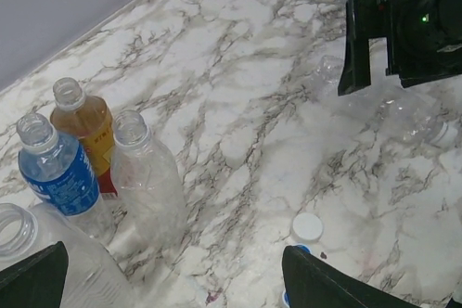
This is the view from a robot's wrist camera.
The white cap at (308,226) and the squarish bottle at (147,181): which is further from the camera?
the white cap
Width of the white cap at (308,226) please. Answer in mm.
38 millimeters
